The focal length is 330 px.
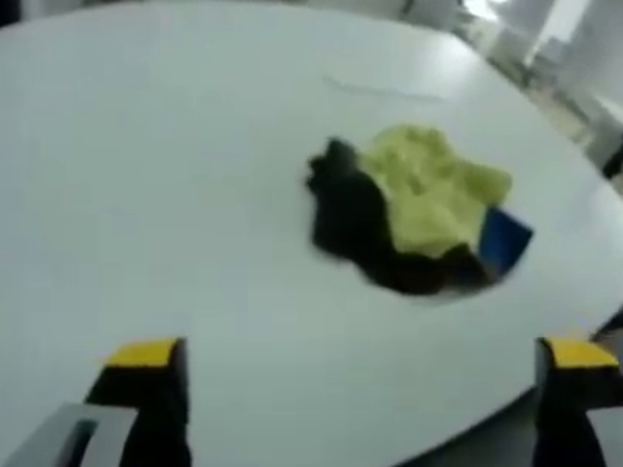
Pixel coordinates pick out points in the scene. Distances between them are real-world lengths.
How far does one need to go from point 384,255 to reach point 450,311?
0.315ft

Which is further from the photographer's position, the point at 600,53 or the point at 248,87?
the point at 600,53

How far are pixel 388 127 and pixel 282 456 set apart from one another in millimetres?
496

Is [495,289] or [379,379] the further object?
[495,289]

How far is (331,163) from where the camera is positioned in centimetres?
37.8

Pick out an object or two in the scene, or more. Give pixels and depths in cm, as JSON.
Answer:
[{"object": "garment", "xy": [411, 209], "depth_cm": 37.1}, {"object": "white counter", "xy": [84, 183], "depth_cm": 33.3}]

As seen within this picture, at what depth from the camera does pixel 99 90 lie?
1.464ft

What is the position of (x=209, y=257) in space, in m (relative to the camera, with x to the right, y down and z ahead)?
(-0.101, 0.025, 0.316)

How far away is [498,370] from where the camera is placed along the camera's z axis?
0.936ft

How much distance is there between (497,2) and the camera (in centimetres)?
344.2

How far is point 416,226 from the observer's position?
34.5 cm

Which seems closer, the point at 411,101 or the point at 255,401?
the point at 255,401

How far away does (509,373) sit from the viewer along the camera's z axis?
28.3cm

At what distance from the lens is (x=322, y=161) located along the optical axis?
15.19 inches

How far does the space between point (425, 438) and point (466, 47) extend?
134.1cm

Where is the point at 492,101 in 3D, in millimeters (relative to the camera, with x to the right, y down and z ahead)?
(479, -352, 735)

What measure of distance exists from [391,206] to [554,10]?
4519 millimetres

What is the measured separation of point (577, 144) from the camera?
1792mm
